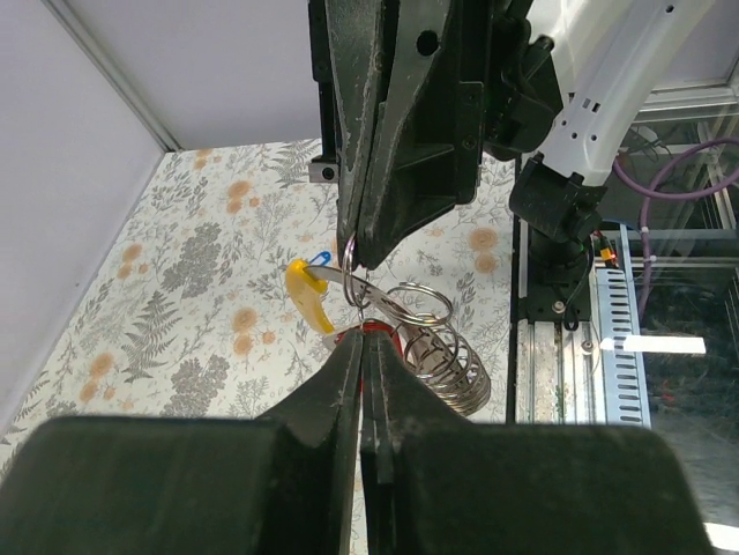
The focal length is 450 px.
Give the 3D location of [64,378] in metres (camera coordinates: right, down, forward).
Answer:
(-0.473, 0.146, 0.681)

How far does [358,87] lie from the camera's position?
151 mm

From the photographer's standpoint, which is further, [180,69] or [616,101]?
[180,69]

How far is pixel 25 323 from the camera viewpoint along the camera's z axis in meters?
0.705

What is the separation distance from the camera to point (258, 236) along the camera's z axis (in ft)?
2.407

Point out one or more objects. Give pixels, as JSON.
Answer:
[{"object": "red-tagged key", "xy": [372, 328]}, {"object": "grey metal keyring", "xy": [447, 347]}, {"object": "yellow-tagged key", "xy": [308, 294]}]

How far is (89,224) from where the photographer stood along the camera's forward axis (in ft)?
2.645

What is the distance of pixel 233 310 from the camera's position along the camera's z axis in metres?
0.664

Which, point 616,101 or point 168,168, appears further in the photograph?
point 168,168

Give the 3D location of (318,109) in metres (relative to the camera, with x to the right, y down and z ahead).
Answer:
(-0.101, -0.325, 0.835)

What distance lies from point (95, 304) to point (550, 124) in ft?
2.483

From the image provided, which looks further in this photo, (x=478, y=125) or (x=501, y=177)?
(x=501, y=177)

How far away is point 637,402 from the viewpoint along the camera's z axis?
45.7 centimetres

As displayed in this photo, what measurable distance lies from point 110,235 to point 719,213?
965 mm

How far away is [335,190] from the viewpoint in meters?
0.744

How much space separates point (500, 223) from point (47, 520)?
633mm

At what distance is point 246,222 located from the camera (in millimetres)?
761

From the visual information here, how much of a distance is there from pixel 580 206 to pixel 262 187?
0.540 m
